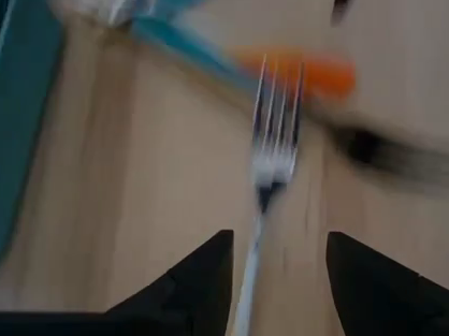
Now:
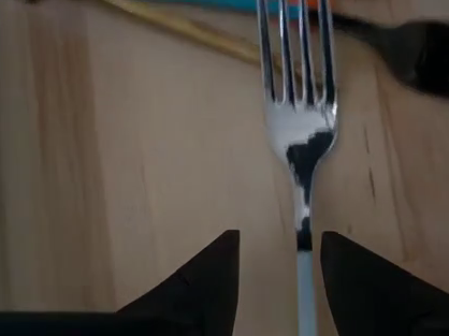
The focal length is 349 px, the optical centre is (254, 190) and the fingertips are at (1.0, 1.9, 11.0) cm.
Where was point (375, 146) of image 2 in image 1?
[313, 196]
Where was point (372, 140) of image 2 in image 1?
[312, 191]
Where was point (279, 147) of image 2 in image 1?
[253, 179]
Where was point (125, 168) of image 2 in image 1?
[142, 180]
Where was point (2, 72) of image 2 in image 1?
[67, 93]
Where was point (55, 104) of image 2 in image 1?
[101, 125]
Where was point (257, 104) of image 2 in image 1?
[243, 153]
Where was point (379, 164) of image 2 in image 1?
[313, 210]
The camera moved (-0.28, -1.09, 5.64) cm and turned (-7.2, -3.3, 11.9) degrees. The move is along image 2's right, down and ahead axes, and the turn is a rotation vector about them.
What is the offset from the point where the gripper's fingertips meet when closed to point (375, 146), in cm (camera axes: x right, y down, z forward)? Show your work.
In image 1: (313, 196)
Lens distortion: small
Without the rotation = (313, 196) rotated by (7.2, 3.3, -11.9) degrees = (330, 137)
Parallax in x = 330 − 375 = -45 px
Pixels from centre = 330 − 254 = 76 px
Depth = (focal length × move right − pixels from centre × move ahead) / parallax = (349 × (-0.28) − 76 × 5.64) / (-45) = (-97.72 − 428.64) / (-45) = -526.36 / (-45) = 11.7 cm
Right of the camera = (x − centre x) × depth / focal length = (375 − 254) × 11.7 / 349 = 4.1 cm
Down from the camera = (y − centre y) × depth / focal length = (146 − 190) × 11.7 / 349 = -1.5 cm
From the fingertips = (right, down, depth) − fingertips = (4.1, -1.5, 11.7) − (1.0, 1.9, 11.0) = (3.1, -3.4, 0.7) cm
Would closing now pinch that exact spot? no
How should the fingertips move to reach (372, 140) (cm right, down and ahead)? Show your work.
In image 1: (312, 191)
Lens distortion: small
Without the rotation = (312, 191) rotated by (7.2, 3.3, -11.9) degrees = (328, 133)
Parallax in x = 328 − 372 = -44 px
Pixels from centre = 328 − 254 = 74 px
Depth = (focal length × move right − pixels from centre × move ahead) / parallax = (349 × (-0.28) − 74 × 5.64) / (-44) = (-97.72 − 417.36) / (-44) = -515.08 / (-44) = 11.7 cm
Right of the camera = (x − centre x) × depth / focal length = (372 − 254) × 11.7 / 349 = 4.0 cm
Down from the camera = (y − centre y) × depth / focal length = (140 − 190) × 11.7 / 349 = -1.7 cm
From the fingertips = (right, down, depth) − fingertips = (4.0, -1.7, 11.7) − (1.0, 1.9, 11.0) = (3.0, -3.6, 0.7) cm
Would closing now pinch that exact spot? no
